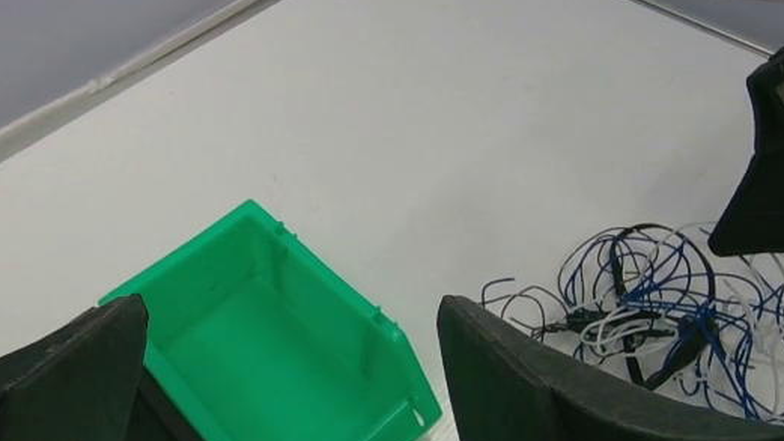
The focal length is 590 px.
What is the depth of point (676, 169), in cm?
50.3
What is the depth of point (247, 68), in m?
0.596
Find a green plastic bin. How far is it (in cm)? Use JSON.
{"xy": [301, 384], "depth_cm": 39.8}
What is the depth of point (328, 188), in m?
0.501
